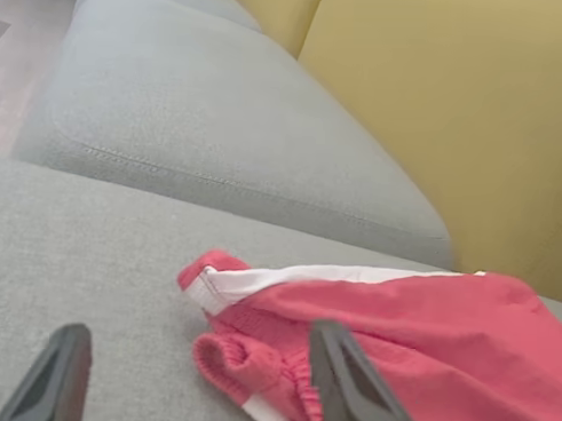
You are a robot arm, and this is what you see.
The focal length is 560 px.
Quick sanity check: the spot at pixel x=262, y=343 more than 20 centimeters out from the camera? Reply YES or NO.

YES.

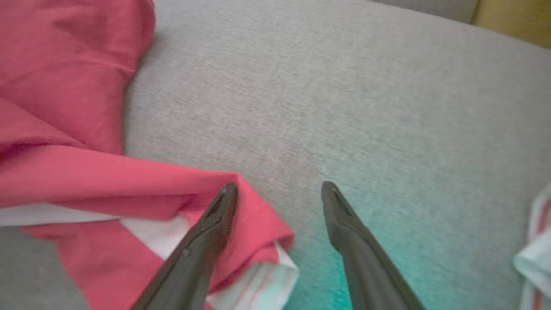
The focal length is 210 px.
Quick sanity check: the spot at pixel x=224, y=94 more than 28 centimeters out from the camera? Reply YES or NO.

NO.

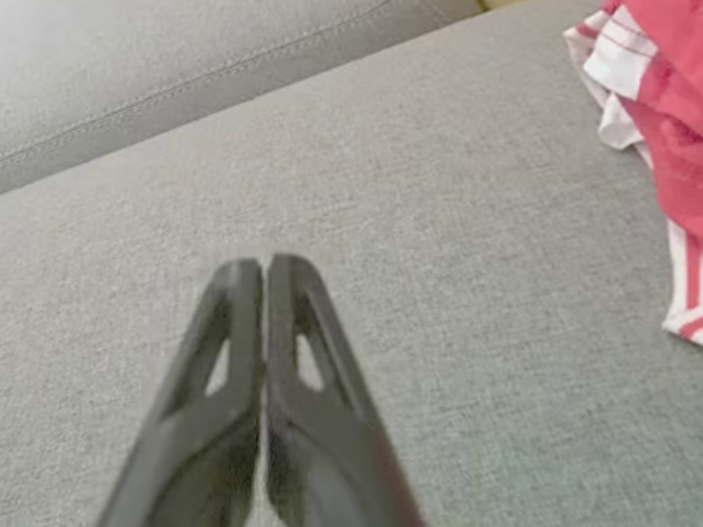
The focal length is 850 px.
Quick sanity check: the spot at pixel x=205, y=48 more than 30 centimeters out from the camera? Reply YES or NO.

YES.

